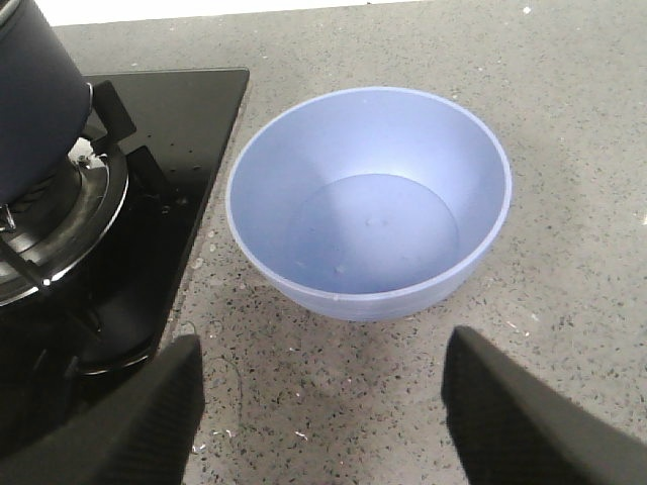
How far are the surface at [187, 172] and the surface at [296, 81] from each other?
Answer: 13.3 centimeters.
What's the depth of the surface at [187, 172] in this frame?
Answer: 38.4 centimeters.
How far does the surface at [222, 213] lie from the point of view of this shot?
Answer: 35.9 centimeters.
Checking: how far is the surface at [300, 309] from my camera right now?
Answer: 30.2 centimeters.
